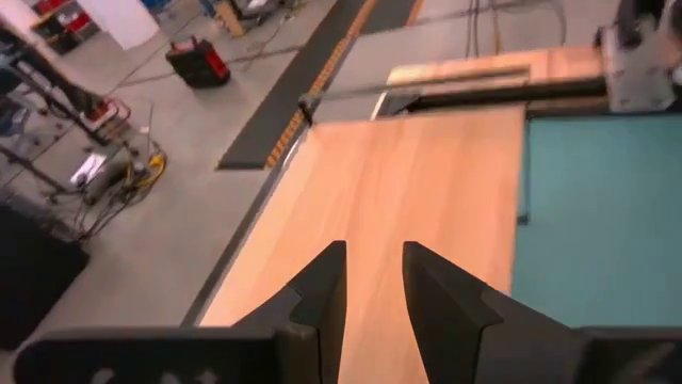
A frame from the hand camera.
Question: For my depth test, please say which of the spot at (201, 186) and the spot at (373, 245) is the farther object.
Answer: Looking at the spot at (201, 186) and the spot at (373, 245), the one further back is the spot at (201, 186).

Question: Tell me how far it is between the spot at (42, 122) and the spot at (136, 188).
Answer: The 3D distance between the spot at (42, 122) and the spot at (136, 188) comes to 1.90 m.

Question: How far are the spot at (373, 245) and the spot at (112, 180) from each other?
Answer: The spot at (373, 245) and the spot at (112, 180) sit about 3.02 m from each other.

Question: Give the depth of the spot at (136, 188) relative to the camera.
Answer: From where the picture was taken, the spot at (136, 188) is about 2.47 m away.

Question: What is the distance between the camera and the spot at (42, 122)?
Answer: The estimated depth of the spot at (42, 122) from the camera is 3.40 m.

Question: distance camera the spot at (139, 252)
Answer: The scene depth at the spot at (139, 252) is 2.01 m.

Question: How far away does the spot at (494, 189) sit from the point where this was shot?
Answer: The picture puts the spot at (494, 189) at a depth of 0.23 m.

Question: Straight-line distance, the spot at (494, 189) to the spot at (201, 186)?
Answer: The spot at (494, 189) and the spot at (201, 186) are 2.21 m apart.

